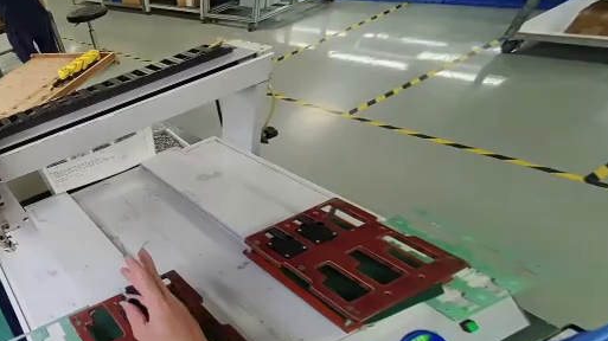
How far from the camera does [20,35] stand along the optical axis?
7.482ft

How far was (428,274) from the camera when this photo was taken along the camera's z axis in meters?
0.744

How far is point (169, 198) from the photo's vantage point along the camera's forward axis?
886 mm

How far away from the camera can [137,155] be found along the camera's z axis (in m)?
0.917

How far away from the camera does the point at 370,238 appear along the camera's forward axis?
2.533 ft

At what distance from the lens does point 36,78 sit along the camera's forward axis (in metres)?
1.862

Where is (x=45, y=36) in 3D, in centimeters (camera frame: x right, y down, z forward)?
(-161.5, -134.5, 231.5)

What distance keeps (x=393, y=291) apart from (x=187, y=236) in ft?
1.081

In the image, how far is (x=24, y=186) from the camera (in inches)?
38.03

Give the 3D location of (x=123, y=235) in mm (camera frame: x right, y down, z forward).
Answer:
(-330, 189, 771)

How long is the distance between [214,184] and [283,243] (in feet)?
0.886

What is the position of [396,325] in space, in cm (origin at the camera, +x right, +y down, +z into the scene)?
(12.8, 32.6, 78.4)

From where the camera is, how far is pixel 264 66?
86.0 centimetres

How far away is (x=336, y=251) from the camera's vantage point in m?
0.737
